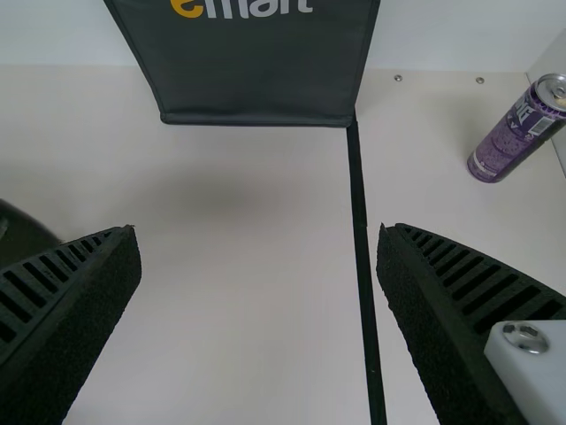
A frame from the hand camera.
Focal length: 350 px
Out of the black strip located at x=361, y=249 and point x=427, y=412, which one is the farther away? the black strip located at x=361, y=249
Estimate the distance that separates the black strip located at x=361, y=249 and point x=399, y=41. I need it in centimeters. about 34.1 centimetres
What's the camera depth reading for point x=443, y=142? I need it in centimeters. about 52.9 centimetres
